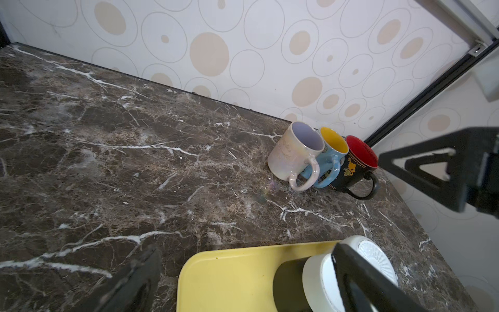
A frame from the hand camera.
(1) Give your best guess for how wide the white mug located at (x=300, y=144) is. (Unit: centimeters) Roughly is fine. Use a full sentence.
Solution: The white mug located at (x=300, y=144) has a width of 11 centimeters.
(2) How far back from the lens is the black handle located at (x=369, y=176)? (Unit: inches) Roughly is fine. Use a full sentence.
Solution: From where the picture was taken, the black handle located at (x=369, y=176) is about 17 inches away.
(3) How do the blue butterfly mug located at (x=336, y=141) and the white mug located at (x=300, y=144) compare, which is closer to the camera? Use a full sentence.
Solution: Of the blue butterfly mug located at (x=336, y=141) and the white mug located at (x=300, y=144), the lower depth value goes to the white mug.
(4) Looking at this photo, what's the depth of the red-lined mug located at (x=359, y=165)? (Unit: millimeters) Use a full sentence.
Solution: The z-distance from the camera to the red-lined mug located at (x=359, y=165) is 424 millimeters.
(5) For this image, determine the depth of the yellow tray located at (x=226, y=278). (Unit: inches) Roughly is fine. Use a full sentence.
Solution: The yellow tray located at (x=226, y=278) appears at a camera distance of 10 inches.
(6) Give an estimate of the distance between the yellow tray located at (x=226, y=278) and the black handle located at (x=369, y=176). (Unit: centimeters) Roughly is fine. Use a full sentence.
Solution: The actual distance between the yellow tray located at (x=226, y=278) and the black handle located at (x=369, y=176) is close to 39 centimeters.
